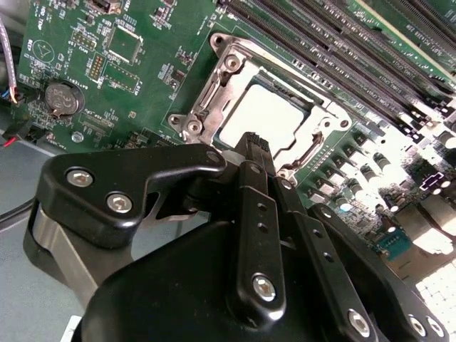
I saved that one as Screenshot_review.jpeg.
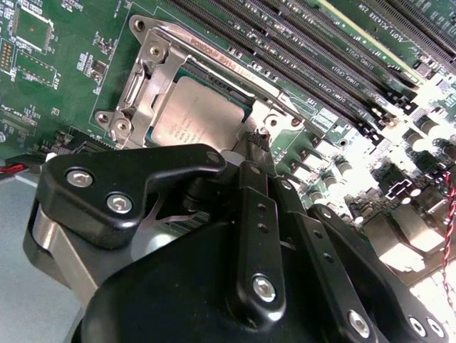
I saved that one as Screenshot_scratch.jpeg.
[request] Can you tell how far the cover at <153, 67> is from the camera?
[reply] 14.2 centimeters
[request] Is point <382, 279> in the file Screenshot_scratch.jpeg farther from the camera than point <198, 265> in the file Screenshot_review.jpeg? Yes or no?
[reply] Yes
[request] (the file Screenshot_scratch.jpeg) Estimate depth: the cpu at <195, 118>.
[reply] 15.1 centimeters
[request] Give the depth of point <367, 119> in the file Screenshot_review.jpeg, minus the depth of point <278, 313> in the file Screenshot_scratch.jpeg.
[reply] 11.8 centimeters
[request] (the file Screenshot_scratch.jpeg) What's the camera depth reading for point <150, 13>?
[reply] 13.2 centimeters
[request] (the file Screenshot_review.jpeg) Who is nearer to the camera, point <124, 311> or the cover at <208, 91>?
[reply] Point <124, 311>
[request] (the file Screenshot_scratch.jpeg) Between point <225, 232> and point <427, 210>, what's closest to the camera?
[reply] Point <225, 232>
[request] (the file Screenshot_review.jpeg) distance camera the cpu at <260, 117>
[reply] 17.2 centimeters
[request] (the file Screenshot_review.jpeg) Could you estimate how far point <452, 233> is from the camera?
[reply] 19.4 centimeters
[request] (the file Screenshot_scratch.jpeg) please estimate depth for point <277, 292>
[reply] 6.7 centimeters
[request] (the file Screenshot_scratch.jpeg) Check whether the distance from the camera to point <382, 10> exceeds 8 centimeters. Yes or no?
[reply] Yes
